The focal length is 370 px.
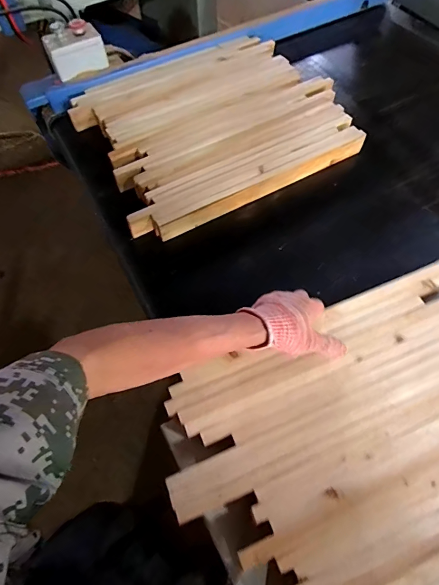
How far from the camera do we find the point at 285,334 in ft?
1.597

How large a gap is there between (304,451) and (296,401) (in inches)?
2.56

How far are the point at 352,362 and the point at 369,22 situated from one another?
1.101 m

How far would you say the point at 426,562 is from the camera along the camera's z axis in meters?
0.426

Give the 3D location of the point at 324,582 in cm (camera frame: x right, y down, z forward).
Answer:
(12.1, 33.4, 42.0)

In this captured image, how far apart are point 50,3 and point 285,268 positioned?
136.7 cm

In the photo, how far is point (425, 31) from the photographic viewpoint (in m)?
1.104

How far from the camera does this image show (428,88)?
0.969 m

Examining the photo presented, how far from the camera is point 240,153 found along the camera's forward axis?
30.94 inches

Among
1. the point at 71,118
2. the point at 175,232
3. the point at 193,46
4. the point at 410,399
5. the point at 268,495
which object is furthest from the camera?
the point at 193,46

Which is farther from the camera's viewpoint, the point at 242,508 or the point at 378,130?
the point at 378,130

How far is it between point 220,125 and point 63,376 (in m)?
0.696

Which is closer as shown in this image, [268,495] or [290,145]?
[268,495]

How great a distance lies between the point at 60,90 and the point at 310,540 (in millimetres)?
1036

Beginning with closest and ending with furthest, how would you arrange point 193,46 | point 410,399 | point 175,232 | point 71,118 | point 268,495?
point 268,495 < point 410,399 < point 175,232 < point 71,118 < point 193,46

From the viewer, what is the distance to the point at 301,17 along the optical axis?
1.074m

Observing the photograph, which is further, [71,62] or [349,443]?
[71,62]

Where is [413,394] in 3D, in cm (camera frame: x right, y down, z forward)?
(27.6, 14.6, 52.0)

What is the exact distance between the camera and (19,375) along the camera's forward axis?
31.6cm

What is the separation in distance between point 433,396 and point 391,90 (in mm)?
842

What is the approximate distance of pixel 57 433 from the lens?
30.3 cm

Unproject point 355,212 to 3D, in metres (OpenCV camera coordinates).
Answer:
(0.285, -0.168, 0.766)

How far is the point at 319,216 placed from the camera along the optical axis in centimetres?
75.9
